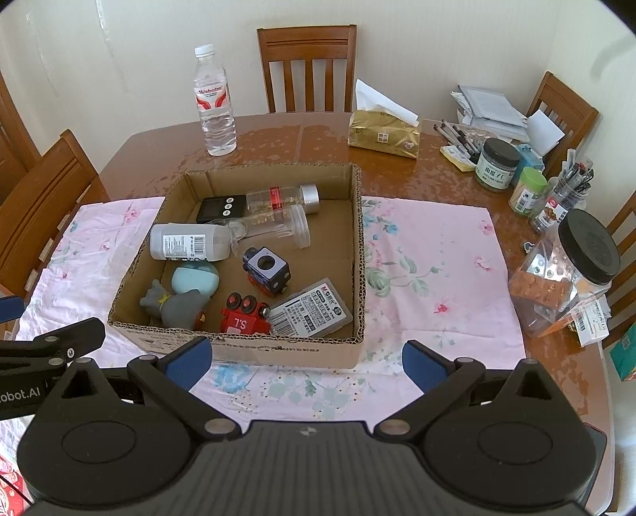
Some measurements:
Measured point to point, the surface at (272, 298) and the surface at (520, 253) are 36.4 centimetres apart.
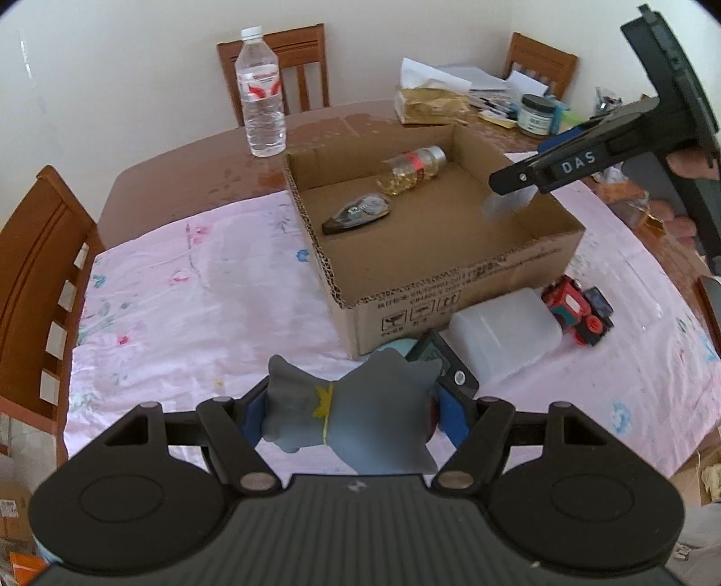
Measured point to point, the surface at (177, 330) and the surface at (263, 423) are 22.4 centimetres apart.
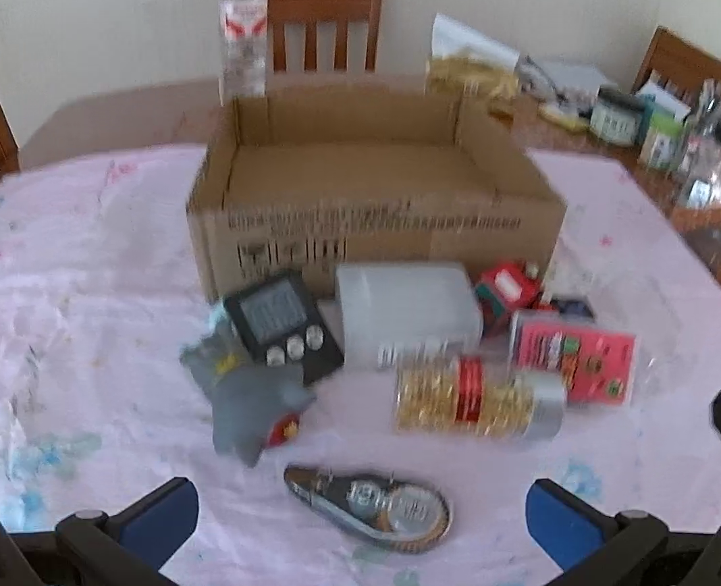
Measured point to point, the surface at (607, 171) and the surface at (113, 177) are 56.3 centimetres apart.
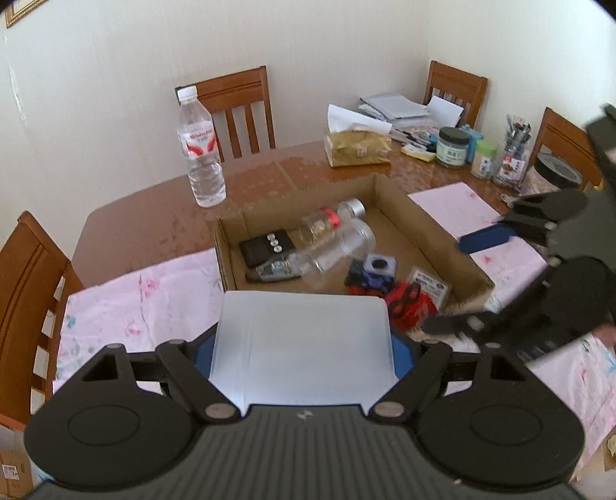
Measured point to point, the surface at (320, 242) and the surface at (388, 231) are 13.4 centimetres apart.
